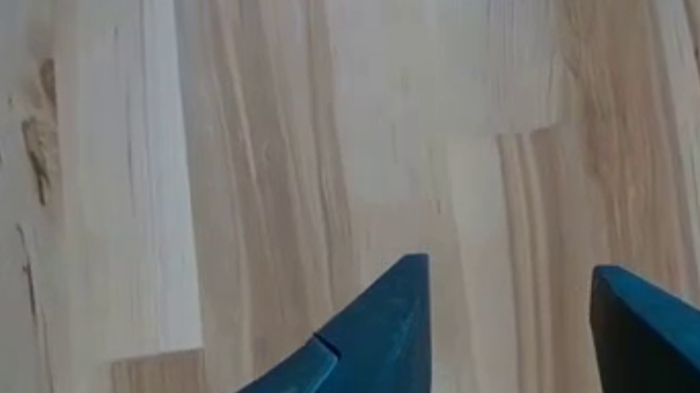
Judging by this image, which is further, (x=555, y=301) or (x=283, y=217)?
(x=283, y=217)

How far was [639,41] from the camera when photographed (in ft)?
0.695

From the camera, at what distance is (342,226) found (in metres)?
0.226

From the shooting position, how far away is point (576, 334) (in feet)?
0.682

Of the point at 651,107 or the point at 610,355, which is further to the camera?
the point at 651,107

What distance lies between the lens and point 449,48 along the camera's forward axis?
0.225 m

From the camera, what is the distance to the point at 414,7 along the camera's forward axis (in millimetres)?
229

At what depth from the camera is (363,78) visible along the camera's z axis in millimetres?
230

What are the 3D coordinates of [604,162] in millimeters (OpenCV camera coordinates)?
(85, -11, 211)

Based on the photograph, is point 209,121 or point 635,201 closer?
point 635,201

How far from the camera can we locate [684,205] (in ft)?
0.669

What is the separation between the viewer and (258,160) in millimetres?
234

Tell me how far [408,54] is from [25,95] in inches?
5.31

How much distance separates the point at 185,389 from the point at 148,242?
0.165ft

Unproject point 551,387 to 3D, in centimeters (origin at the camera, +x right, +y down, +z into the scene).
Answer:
(6.5, 6.2, 20.8)

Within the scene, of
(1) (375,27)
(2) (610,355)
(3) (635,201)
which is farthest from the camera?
(1) (375,27)

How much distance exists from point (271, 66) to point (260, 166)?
3.5 centimetres

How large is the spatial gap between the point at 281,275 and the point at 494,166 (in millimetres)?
79

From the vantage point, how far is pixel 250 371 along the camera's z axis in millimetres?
228

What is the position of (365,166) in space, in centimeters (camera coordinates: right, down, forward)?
(0.6, -1.0, 22.7)

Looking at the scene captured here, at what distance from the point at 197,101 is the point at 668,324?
0.193 metres

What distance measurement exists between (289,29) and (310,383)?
187 millimetres

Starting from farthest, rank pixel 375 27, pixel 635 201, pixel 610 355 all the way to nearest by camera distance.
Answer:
pixel 375 27 > pixel 635 201 > pixel 610 355
